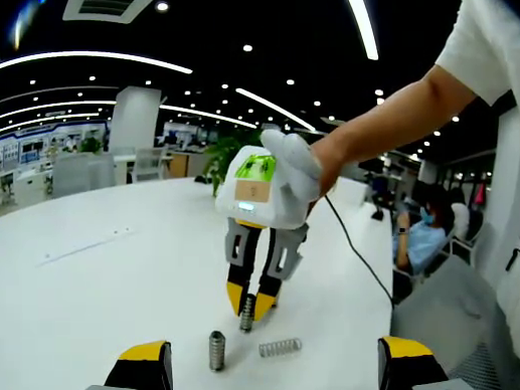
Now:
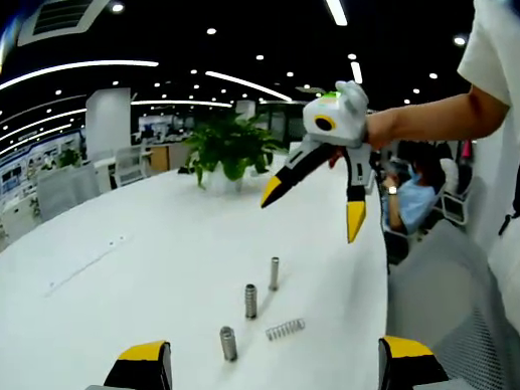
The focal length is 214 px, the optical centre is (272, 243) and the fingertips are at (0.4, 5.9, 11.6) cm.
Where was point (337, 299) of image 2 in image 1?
[338, 323]
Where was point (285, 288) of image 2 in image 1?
[283, 306]
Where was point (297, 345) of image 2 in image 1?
[291, 366]
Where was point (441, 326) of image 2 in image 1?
[442, 360]
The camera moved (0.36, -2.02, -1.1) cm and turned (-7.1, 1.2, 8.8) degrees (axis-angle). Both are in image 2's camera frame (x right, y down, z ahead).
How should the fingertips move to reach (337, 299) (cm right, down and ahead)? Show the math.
Match in image 1: (338, 323)
Lens distortion: too large to triangulate
Depth by eye ≈ 33.4 cm
Right of the camera ≈ 10.8 cm
Down from the camera ≈ 9.1 cm
From the fingertips = (right, down, depth) − fingertips = (10.8, 9.1, 33.4) − (0.4, 5.9, 11.6) = (10.4, 3.2, 21.8) cm
Between the fingers? no
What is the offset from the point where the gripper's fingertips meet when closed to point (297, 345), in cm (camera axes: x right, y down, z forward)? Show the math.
Match in image 1: (291, 366)
Lens distortion: too large to triangulate
Depth by eye ≈ 25.6 cm
Right of the camera ≈ 3.3 cm
Down from the camera ≈ 13.3 cm
From the fingertips = (right, down, depth) − fingertips = (3.3, 13.3, 25.6) − (0.4, 5.9, 11.6) = (2.9, 7.4, 14.0) cm
Between the fingers? no
